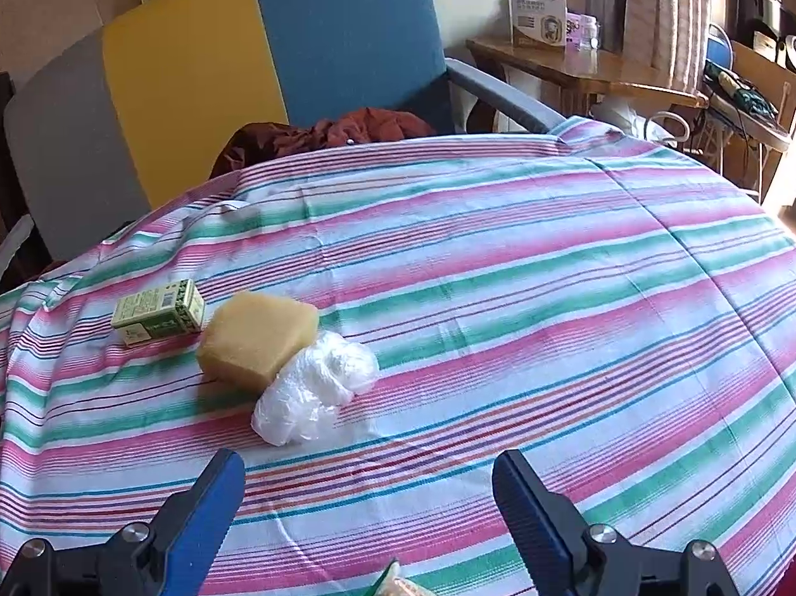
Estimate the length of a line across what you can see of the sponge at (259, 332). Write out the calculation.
Real span ≈ 6.1 cm
Edge pixels: (241, 388), (272, 295)
Span in pixels = sqrt((272 - 241)^2 + (388 - 295)^2) = 98 px
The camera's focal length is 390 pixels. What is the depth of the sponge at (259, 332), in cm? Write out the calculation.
Distance from the camera = focal length * real span / span in pixels = 390 * 6.1 / 98 = 24.3 cm
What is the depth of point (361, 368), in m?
0.207
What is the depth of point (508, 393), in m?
0.212
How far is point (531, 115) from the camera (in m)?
0.487
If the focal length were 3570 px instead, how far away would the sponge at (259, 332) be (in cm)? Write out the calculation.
Distance from the camera = focal length * real span / span in pixels = 3570 * 6.1 / 98 = 222.2 cm
